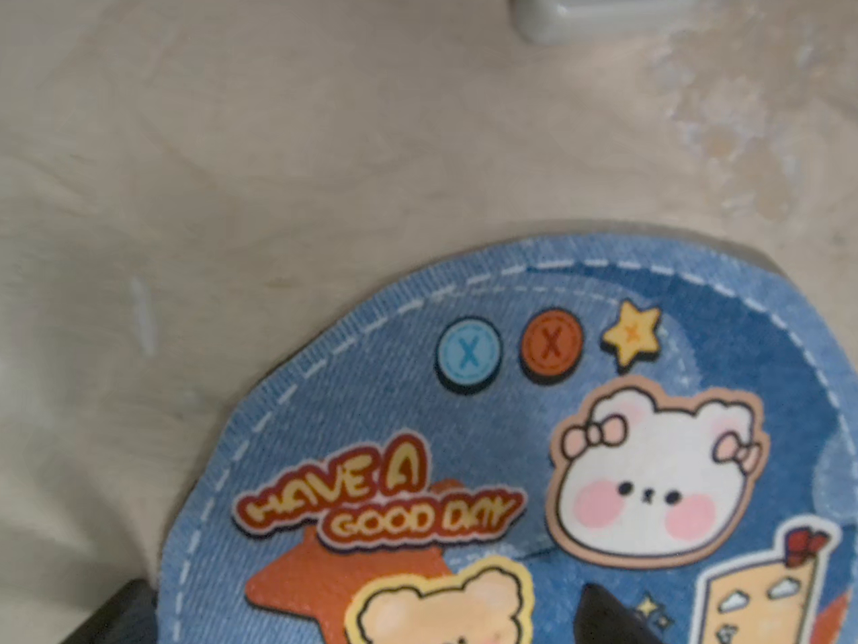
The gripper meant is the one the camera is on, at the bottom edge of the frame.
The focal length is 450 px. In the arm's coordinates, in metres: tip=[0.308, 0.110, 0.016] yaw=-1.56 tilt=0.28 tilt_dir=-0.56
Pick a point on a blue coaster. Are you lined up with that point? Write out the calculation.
Blue coaster: pixel (522, 490)
Going straight down, the gripper lands at: (386, 608)
Error right in the image ≈ 0.027 m
Error up in the image ≈ 0.025 m
Image right, in the arm's axes = (cos(yaw), sin(yaw)) = (cos(-1.56), sin(-1.56)) = (0.011, -1.000)
Image up, in the arm's axes = (-sin(yaw), cos(yaw)) = (1.000, 0.011)
Move = error right · image right + error up · image up = 0.027 · (0.011, -1.000) + 0.025 · (1.000, 0.011) = (0.025, -0.027) m
Target = tip + move = (0.308, 0.110) + (0.025, -0.027) = (0.333, 0.083) m
Length of the move = √(0.025² + (-0.027)²) = 0.037 m
Lined up (within 0.02 m)? 0.037 ≥ 0.02, so no
